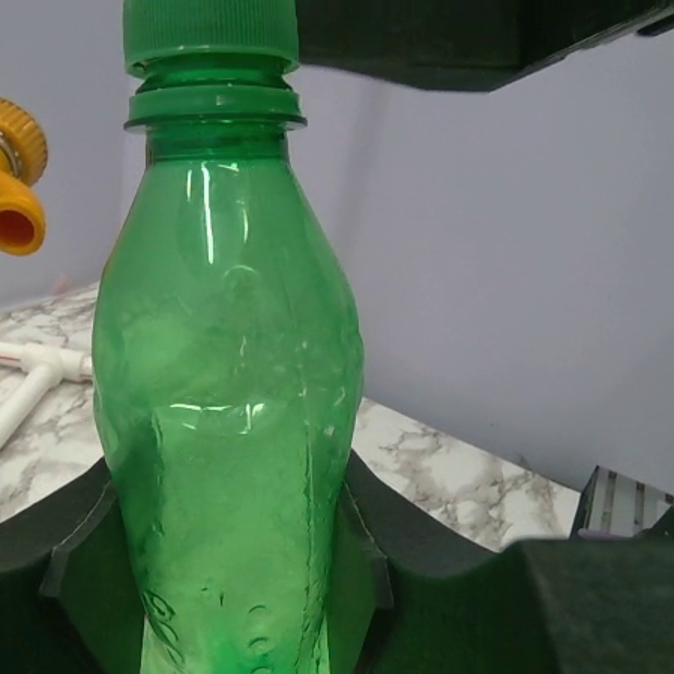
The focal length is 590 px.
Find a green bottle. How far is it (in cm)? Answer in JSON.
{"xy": [228, 356], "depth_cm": 9.3}
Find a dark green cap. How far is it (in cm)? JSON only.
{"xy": [162, 29], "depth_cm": 8.9}
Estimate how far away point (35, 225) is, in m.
0.196
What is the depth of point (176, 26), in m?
0.088
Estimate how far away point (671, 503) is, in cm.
63.3
